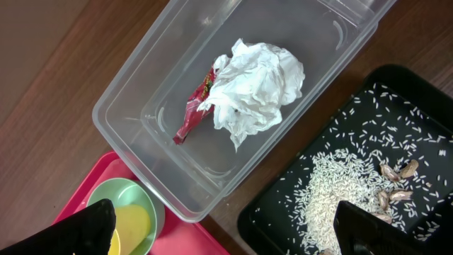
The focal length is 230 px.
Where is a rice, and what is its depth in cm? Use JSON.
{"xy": [333, 185], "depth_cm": 29.3}
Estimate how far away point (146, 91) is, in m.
0.338
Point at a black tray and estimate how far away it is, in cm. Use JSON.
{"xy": [396, 93], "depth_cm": 28.3}
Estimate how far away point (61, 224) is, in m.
0.068
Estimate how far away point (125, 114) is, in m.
0.319
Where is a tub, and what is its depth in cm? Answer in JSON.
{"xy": [142, 93], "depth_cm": 33.1}
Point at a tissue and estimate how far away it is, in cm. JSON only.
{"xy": [255, 81], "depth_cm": 29.2}
